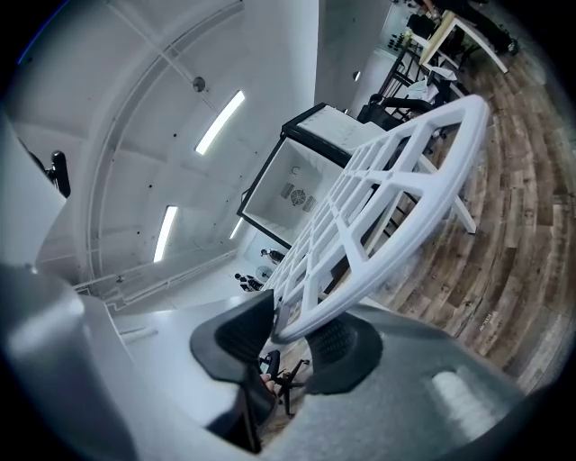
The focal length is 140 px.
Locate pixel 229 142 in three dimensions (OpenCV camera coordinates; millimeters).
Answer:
(-1327, -1901, 2679)

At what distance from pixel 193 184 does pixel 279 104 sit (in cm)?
283.1

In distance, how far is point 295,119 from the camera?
47.5cm

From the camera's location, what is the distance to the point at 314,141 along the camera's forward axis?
1.462 feet

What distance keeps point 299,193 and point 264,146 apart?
377.7 cm

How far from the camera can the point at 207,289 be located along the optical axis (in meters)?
3.430

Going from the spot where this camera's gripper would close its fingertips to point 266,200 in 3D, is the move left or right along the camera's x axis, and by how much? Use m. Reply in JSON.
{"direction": "left", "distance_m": 0.104}

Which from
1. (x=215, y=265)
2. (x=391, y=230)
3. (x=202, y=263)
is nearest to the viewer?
(x=391, y=230)

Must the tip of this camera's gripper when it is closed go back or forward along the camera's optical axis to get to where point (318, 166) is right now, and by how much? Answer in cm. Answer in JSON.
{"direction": "forward", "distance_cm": 47.8}

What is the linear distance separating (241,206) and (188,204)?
122.95 inches

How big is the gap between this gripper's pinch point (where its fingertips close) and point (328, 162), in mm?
511

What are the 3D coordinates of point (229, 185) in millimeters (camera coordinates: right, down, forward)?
(-1706, -1180, 3721)

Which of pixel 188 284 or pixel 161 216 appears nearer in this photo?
pixel 161 216

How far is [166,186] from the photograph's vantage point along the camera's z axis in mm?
2026

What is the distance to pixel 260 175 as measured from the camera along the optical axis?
53.2 centimetres

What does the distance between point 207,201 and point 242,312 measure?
393.3 centimetres

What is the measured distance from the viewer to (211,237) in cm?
439.2

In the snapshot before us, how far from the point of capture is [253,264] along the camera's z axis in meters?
5.303

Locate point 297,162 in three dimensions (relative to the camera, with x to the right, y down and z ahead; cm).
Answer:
(4.8, -33.9, 68.5)

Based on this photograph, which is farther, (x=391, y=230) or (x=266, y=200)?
(x=391, y=230)

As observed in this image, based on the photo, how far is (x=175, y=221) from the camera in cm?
265.0

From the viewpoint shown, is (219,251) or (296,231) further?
(219,251)

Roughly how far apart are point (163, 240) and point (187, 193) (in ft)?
3.938

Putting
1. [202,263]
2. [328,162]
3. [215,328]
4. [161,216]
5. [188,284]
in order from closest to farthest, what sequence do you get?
[215,328] < [328,162] < [161,216] < [188,284] < [202,263]

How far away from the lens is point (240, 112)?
7.416 feet

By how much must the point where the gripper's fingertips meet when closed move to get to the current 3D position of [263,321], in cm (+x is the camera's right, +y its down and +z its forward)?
(-1.1, 1.7, -2.0)

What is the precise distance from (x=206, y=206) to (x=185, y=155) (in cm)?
158.5
